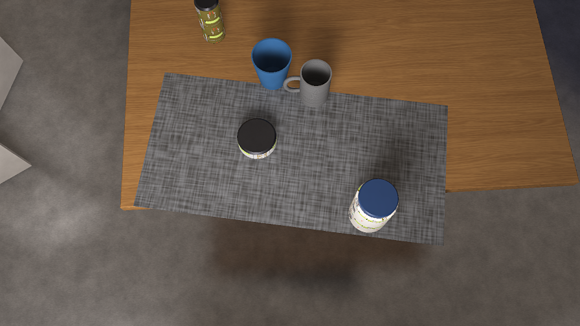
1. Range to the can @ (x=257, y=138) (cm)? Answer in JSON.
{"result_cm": 107.8}
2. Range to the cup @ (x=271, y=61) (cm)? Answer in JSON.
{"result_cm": 115.3}
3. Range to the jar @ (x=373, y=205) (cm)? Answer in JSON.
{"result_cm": 92.6}
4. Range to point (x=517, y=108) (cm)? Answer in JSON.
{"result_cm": 114.2}
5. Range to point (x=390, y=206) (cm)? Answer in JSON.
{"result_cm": 92.6}
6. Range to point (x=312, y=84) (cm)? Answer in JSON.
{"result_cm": 115.5}
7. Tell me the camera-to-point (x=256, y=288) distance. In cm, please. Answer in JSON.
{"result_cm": 165.2}
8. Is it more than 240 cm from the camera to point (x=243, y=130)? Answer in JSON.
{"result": false}
